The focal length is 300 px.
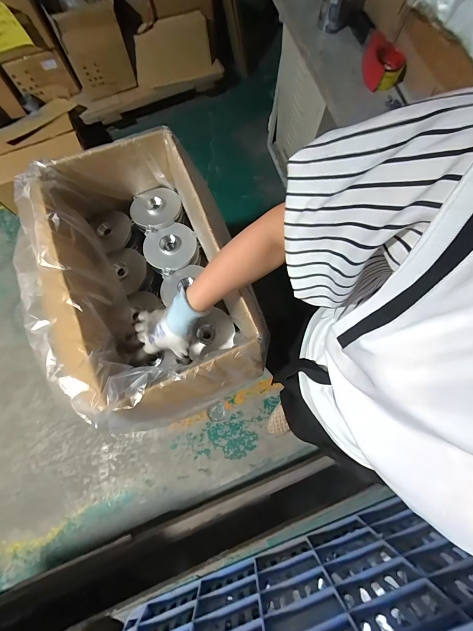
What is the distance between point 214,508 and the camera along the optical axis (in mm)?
994

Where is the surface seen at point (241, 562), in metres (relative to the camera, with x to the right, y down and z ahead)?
(0.009, 0.438, 0.537)

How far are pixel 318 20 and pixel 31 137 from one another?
1.245 m

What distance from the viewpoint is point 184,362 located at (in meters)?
0.522

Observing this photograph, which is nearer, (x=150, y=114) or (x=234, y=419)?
(x=234, y=419)

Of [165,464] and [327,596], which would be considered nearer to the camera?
[327,596]

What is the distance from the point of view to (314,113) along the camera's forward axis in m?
1.042

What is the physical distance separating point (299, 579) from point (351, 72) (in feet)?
3.609

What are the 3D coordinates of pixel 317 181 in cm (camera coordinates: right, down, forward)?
(6.6, -10.9, 24.6)

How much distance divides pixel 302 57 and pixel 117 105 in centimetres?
105.2

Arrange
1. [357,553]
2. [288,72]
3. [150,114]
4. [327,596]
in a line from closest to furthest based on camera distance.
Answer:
[327,596], [357,553], [288,72], [150,114]

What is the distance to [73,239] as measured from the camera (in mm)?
532

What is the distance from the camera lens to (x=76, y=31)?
125.1cm

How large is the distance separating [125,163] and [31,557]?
4.558 ft

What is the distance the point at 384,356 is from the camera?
23.9 centimetres

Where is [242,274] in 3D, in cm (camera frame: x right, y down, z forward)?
(0.8, -5.4, 40.1)

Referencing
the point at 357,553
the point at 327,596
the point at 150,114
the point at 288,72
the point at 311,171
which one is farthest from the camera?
the point at 150,114

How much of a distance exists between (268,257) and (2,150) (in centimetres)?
154.1

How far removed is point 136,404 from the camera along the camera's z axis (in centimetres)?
43.7

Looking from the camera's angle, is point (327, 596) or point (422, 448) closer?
point (422, 448)

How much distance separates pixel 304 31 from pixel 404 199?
101.4cm

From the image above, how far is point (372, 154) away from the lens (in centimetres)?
20.1

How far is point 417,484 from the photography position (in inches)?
10.62
